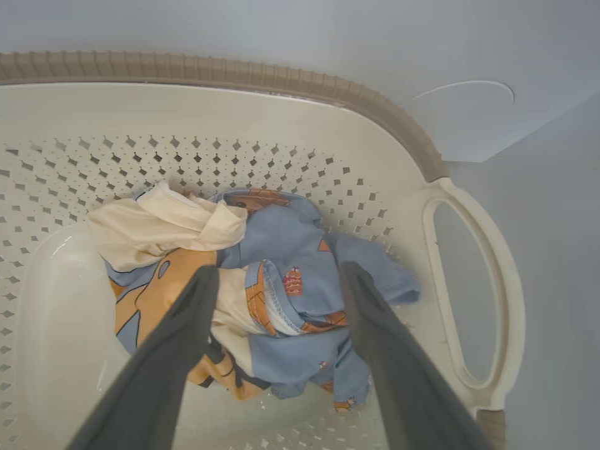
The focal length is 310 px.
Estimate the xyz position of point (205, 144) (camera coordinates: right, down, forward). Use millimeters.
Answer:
(-56, -48, 178)

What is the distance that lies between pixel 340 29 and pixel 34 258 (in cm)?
24.7

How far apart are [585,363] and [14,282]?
1.600 feet

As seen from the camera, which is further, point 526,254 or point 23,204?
point 526,254

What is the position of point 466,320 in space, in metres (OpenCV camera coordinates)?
(0.152, 0.087, 0.284)

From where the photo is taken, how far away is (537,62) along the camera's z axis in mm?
177

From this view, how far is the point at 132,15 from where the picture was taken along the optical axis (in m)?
0.12

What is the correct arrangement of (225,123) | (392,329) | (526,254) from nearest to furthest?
(392,329)
(225,123)
(526,254)

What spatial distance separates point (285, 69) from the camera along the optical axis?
154 millimetres

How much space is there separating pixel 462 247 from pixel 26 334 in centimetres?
36.6

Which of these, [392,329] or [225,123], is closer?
[392,329]

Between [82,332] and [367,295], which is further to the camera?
[82,332]

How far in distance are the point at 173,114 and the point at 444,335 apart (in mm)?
177

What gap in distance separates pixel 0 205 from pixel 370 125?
8.65 inches

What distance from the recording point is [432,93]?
199 mm

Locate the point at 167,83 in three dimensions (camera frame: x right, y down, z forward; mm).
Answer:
(-62, -66, 138)

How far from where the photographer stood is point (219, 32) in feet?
0.45

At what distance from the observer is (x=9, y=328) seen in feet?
0.62

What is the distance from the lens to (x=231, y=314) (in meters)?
0.19

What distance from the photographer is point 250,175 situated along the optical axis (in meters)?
0.22

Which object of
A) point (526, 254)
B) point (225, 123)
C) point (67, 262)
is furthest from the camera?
point (526, 254)

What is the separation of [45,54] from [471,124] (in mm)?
276

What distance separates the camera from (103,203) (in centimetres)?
20.5
